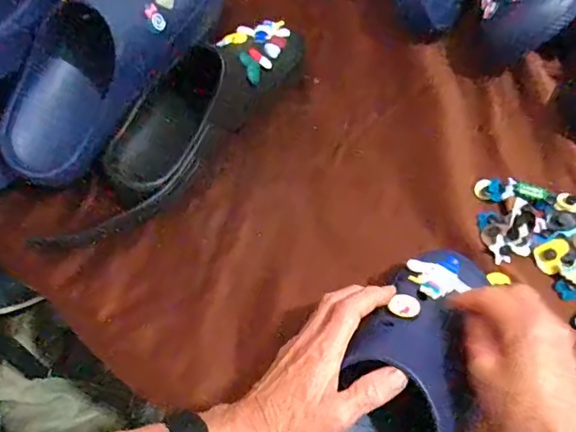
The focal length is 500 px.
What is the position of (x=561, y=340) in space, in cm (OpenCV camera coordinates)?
(17.1, 7.9, 31.4)

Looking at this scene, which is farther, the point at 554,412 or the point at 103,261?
the point at 103,261

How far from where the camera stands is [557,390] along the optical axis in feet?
0.970

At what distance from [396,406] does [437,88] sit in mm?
387

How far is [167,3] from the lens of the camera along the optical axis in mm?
486

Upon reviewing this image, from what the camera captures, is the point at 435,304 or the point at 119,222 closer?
the point at 435,304

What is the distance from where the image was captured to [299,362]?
346 millimetres

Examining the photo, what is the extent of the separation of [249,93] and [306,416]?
346 millimetres

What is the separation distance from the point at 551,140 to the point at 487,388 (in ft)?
1.187

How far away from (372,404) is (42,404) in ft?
2.434

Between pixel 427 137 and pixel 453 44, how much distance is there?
5.65 inches

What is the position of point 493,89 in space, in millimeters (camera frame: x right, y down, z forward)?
(239, -144, 616)

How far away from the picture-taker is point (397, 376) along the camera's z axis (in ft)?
1.088

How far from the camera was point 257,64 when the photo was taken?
21.13 inches

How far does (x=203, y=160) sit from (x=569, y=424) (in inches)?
15.47

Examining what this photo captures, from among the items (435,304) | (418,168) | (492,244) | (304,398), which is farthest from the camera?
(418,168)

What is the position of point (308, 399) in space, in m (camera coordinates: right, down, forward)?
(0.014, 0.126, 0.329)

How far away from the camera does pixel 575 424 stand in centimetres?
28.5

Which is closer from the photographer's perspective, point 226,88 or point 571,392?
point 571,392

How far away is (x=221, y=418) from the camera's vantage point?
33.0cm

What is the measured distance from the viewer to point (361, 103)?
0.610 m

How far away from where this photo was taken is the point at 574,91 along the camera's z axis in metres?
0.593

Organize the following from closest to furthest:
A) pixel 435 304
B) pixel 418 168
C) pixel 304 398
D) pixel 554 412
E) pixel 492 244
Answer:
pixel 554 412
pixel 304 398
pixel 435 304
pixel 492 244
pixel 418 168
